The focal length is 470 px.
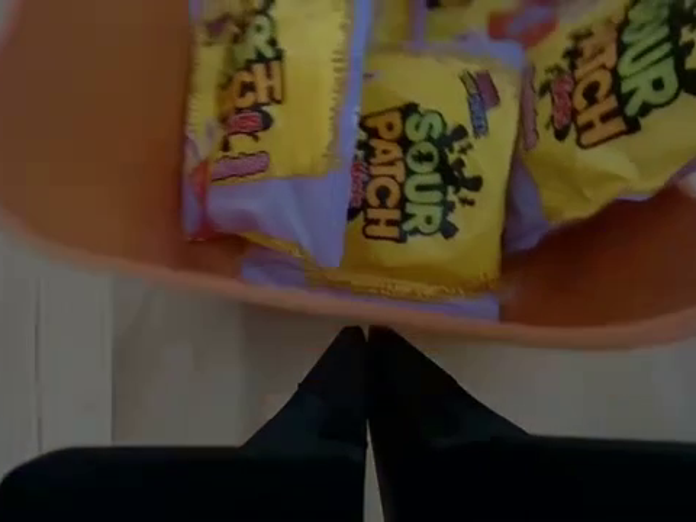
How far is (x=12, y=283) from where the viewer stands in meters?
0.164

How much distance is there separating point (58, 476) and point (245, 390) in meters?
0.114

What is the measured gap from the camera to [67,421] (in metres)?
0.147

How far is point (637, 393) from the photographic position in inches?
5.31

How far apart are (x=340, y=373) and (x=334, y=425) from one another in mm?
17

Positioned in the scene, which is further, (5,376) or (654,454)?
(5,376)

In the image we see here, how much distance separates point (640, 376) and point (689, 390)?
12mm

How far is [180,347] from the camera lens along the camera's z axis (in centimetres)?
15.0

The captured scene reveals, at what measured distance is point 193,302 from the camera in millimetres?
155

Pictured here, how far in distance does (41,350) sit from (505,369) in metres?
0.153

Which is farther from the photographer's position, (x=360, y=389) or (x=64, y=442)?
(x=64, y=442)

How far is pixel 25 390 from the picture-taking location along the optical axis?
151mm

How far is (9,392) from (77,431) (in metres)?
0.031

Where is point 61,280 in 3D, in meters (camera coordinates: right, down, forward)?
(-0.104, 0.007, 0.162)

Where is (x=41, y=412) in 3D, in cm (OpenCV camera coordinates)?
(-10.3, 5.1, 14.8)

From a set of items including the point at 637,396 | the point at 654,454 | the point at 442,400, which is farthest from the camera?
the point at 637,396

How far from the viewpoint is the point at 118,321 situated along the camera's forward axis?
0.509ft

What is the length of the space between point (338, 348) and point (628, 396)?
0.303ft

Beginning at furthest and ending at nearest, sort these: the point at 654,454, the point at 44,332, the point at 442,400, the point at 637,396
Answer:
the point at 44,332 → the point at 637,396 → the point at 442,400 → the point at 654,454

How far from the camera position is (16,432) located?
14.7 centimetres

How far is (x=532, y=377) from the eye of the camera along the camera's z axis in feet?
0.454

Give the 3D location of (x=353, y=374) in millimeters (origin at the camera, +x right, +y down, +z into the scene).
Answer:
(1, 19, 78)
